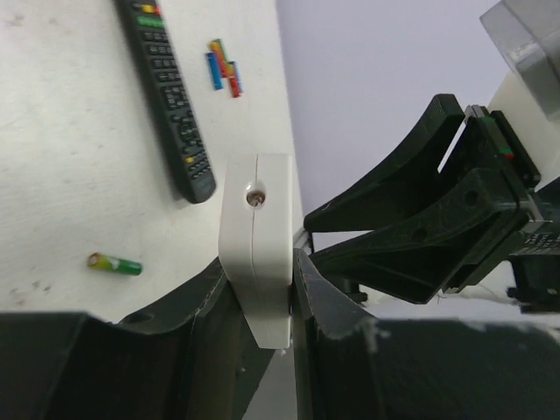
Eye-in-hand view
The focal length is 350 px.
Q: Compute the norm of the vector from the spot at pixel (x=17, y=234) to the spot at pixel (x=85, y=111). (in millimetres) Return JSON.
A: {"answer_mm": 94}
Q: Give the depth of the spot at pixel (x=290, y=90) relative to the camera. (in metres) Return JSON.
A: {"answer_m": 0.801}
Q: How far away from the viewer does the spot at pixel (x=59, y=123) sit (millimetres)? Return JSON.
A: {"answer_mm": 211}
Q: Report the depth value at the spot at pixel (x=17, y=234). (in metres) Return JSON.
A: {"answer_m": 0.181}
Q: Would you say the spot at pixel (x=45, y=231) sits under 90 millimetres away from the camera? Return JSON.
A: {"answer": false}
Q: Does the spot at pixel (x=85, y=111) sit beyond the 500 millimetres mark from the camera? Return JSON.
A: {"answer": false}
